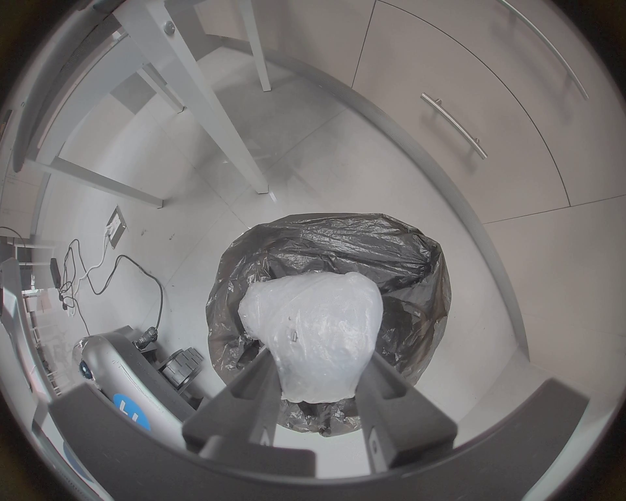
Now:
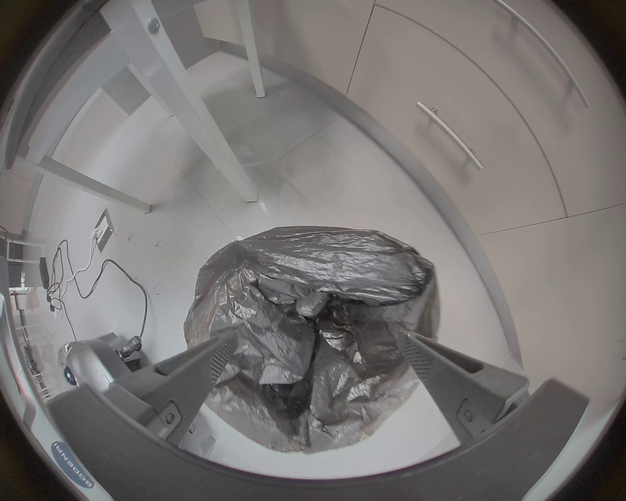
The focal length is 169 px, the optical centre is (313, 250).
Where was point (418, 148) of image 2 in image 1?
[423, 138]
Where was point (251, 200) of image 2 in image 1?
[262, 191]
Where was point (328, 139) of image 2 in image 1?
[335, 131]
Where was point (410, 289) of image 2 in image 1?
[418, 268]
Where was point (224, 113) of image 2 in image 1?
[231, 108]
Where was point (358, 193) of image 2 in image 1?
[365, 183]
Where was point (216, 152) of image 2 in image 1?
[228, 147]
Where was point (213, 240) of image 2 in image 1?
[225, 231]
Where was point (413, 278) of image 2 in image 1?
[420, 257]
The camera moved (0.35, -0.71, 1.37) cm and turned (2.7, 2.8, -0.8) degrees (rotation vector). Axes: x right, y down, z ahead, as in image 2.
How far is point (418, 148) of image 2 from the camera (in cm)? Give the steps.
In image 1: (423, 138)
Lens distortion: too large to triangulate
Depth: about 29.2 cm
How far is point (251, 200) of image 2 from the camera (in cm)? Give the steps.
In image 1: (262, 191)
Lens distortion: small
With the camera's turn undone = (262, 191) rotated by (-2.7, -2.8, 0.8) degrees = (254, 198)
Disparity in x = 254 - 251 = 3 px, too small to triangulate
Depth: about 37.2 cm
